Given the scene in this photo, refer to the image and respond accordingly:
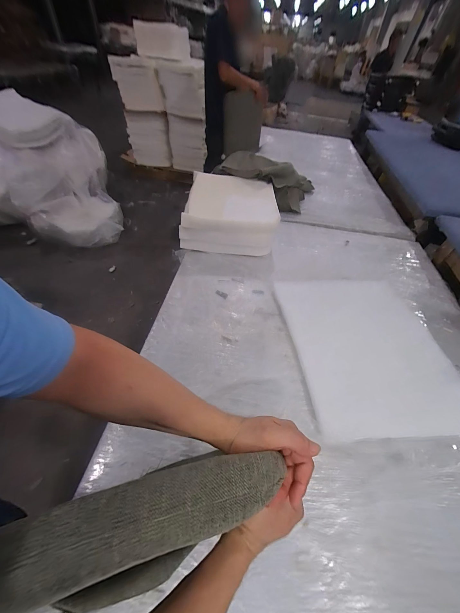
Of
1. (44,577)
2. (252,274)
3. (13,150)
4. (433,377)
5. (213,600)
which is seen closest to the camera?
(44,577)

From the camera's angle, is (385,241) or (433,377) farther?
(385,241)

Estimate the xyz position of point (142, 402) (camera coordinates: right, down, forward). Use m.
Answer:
(-0.114, 0.125, 0.303)

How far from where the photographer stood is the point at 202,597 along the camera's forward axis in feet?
0.819

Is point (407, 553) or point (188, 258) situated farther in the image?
point (188, 258)

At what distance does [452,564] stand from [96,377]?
2.622 feet

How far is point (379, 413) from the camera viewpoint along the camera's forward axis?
0.633 meters

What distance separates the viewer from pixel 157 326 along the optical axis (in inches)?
31.55

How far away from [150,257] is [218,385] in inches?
66.19

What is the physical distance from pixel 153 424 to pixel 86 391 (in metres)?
0.096

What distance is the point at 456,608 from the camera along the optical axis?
447 millimetres

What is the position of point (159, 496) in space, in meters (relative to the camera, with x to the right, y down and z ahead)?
(-0.066, 0.179, 0.220)

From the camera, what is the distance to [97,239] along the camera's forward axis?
2.027m

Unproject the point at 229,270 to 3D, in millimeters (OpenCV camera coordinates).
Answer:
(-1, -154, 1010)

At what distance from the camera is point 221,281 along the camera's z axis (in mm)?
966

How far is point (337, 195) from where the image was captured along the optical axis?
158.2 cm

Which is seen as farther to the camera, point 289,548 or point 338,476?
point 338,476

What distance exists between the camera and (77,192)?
201.5cm

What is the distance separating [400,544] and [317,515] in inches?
7.18

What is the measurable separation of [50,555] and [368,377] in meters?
0.740

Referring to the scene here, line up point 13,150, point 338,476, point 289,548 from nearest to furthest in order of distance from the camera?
point 289,548
point 338,476
point 13,150

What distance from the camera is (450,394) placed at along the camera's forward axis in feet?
2.209

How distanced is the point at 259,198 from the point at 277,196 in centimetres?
27.3
